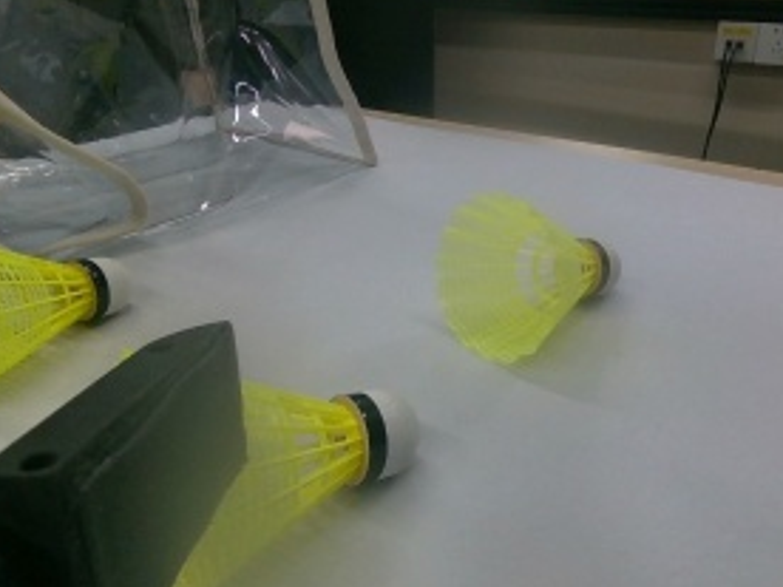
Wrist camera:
* **depth to the yellow plastic shuttlecock at pixel (500,239):** 25.5 centimetres.
* **true width of the yellow plastic shuttlecock at pixel (500,239):** 5.9 centimetres.
